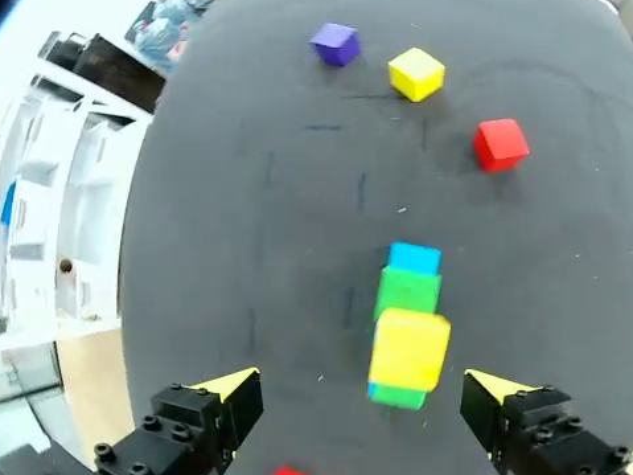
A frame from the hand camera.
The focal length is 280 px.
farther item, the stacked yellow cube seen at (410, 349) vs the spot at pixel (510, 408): The stacked yellow cube seen at (410, 349).
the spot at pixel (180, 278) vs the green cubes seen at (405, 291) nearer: The green cubes seen at (405, 291).
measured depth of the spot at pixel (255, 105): 25.6 centimetres.
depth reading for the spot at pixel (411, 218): 19.8 centimetres.
